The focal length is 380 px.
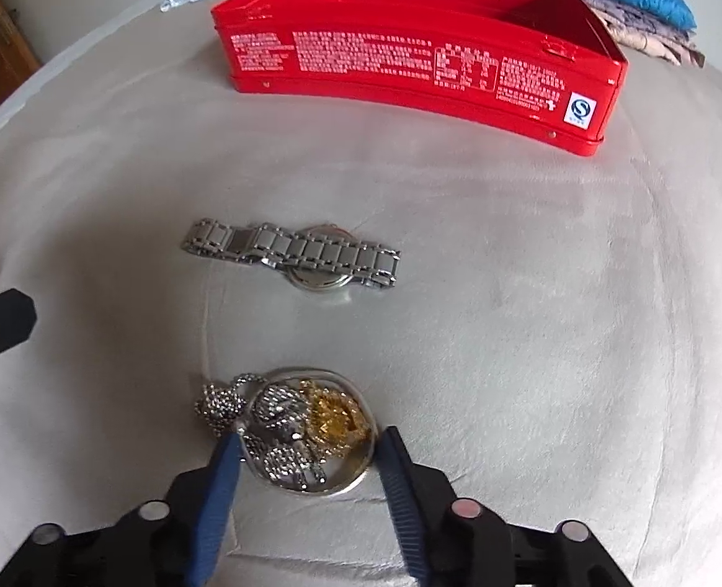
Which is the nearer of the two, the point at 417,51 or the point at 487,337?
the point at 487,337

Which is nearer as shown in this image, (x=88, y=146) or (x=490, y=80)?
(x=490, y=80)

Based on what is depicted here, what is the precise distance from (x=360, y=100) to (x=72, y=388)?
0.225 metres

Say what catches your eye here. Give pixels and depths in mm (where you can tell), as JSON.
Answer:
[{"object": "bangle", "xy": [359, 473]}, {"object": "red tin", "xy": [421, 60], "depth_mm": 181}, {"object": "bed cover", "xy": [557, 352], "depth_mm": 133}, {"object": "watch", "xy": [294, 259], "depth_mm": 150}]

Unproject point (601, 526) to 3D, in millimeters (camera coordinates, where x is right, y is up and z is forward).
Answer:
(92, -79, 99)

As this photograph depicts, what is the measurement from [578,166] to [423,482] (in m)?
0.192

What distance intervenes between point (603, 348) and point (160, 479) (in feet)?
0.595

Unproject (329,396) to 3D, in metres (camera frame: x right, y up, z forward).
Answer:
(-0.010, -0.035, 0.128)

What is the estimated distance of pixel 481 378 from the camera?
13.0 centimetres

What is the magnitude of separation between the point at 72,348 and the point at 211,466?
4.50 inches

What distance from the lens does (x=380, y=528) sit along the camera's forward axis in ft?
0.346

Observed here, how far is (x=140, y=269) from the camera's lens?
0.528 feet

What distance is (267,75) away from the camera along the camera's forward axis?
21.7cm

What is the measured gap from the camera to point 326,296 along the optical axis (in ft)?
0.487

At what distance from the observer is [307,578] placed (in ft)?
0.318

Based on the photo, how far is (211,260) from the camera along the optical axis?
0.160 meters

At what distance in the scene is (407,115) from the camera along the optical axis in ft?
0.678
